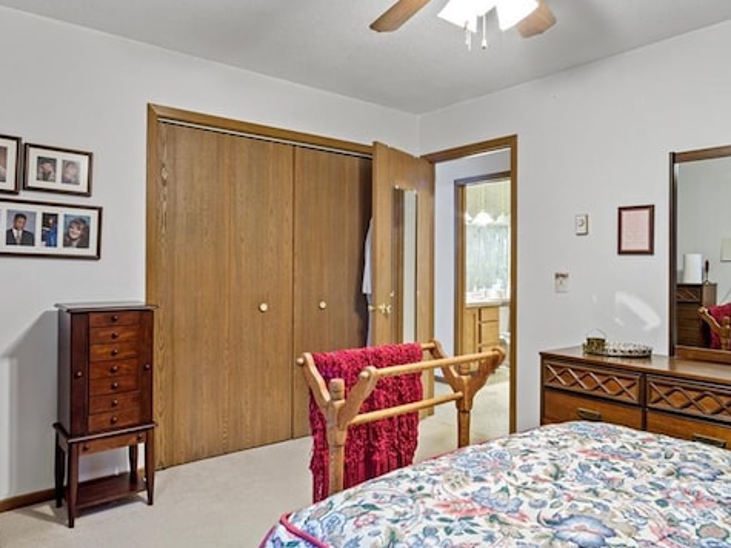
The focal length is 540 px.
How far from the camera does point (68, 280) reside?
116 inches

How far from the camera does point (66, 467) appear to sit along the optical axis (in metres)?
2.82

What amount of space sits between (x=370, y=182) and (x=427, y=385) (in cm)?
163

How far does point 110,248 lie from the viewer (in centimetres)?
307

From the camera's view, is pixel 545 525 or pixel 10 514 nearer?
pixel 545 525

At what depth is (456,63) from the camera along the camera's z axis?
133 inches

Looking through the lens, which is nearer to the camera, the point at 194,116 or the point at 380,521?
the point at 380,521

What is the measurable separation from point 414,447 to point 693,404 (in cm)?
129

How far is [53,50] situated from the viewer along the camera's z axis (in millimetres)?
2872

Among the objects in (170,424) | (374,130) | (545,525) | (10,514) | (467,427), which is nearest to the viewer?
(545,525)

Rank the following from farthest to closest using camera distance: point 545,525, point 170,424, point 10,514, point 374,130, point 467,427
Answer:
point 374,130, point 170,424, point 10,514, point 467,427, point 545,525

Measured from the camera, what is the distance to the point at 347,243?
4.16 meters

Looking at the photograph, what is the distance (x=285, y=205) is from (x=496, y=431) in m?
2.29

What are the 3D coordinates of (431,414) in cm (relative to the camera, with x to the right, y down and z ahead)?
(55, 118, 451)

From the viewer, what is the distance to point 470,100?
410 centimetres

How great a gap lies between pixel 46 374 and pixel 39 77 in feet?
5.02

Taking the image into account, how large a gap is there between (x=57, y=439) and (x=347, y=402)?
192 centimetres

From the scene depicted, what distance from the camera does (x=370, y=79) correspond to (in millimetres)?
3679

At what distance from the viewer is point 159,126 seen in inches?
129

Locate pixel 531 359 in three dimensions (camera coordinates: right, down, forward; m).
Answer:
(1.12, 0.57, 3.62)

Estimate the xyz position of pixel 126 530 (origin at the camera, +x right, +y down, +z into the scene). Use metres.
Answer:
(-1.10, 1.19, 2.52)

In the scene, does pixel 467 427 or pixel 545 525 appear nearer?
pixel 545 525

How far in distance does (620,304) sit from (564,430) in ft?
5.58
